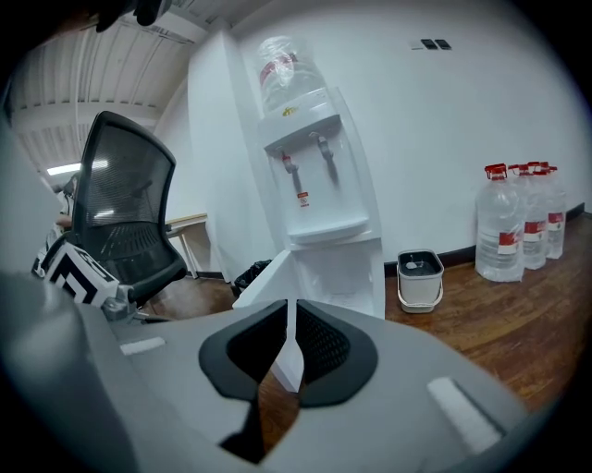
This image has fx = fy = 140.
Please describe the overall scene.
This is a wide-angle view of an indoor room with white walls and a brown wooden floor, seen from behind a grey gripper with black fingertips. A white water dispenser stands against the wall, with a small bin and a group of clear bottles with red caps to its right. A black mesh-backed chair is on the left.
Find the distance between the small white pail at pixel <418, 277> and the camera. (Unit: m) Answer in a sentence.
The depth of the small white pail at pixel <418, 277> is 0.374 meters.
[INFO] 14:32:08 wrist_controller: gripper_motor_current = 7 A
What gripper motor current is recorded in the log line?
7 A
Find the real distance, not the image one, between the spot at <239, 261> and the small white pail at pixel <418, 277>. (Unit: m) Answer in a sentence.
Measured point to point, the spot at <239, 261> and the small white pail at pixel <418, 277> are 0.930 meters apart.
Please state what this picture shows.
The picture shows a gripper holding a white utensil in a room with a water dispenser, a mesh-backed chair and large bottles of water.
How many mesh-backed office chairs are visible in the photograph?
One chair.
